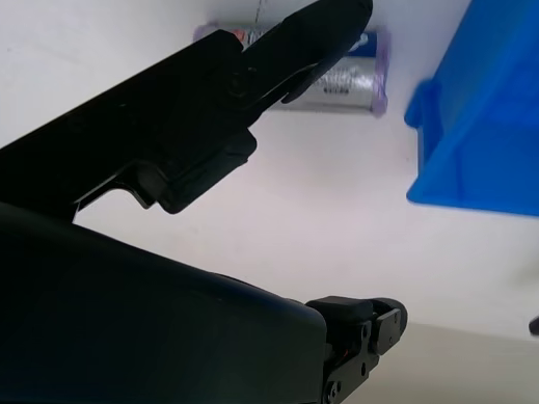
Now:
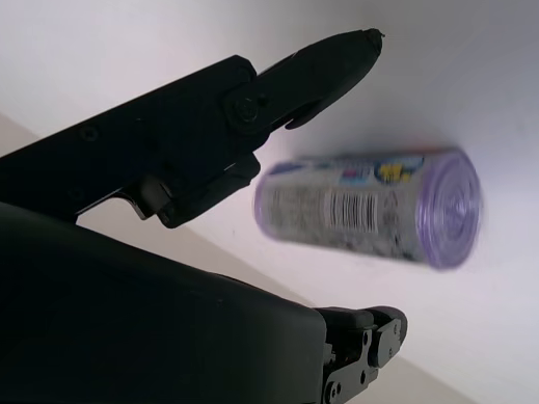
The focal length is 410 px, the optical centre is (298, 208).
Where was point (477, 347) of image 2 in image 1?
[411, 293]
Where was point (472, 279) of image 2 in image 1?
[393, 256]
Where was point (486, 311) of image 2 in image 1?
[406, 269]
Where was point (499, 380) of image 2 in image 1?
[430, 308]
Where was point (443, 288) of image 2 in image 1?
[382, 266]
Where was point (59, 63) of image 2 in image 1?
[116, 218]
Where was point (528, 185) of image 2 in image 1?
[397, 212]
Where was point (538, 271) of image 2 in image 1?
[418, 242]
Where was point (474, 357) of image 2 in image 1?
[412, 300]
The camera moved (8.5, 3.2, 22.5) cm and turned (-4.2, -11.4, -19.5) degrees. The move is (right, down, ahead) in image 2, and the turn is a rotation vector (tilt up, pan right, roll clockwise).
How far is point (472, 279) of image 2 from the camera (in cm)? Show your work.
Same point in image 1: (393, 256)
Lens distortion: small
Corrected for the turn = (393, 256) rotated by (4.2, 11.4, 19.5) degrees = (463, 273)
Parallax in x = 463 − 472 = -9 px, too small to triangulate
Estimated depth ≈ 26.3 cm
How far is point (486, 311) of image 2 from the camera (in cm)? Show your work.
Same point in image 1: (406, 269)
Lens distortion: small
Corrected for the turn = (406, 269) rotated by (4.2, 11.4, 19.5) degrees = (472, 291)
Parallax in y = 291 − 311 = -20 px
Pixels from centre = 291 − 208 = 83 px
Depth = (focal length × move down − pixels from centre × move ahead) ÷ parallax = (410 × 3.2 − 83 × 22.5) ÷ (-20) = (1312 − 1867.5) ÷ (-20) = -555.5 ÷ (-20) = 27.8 cm
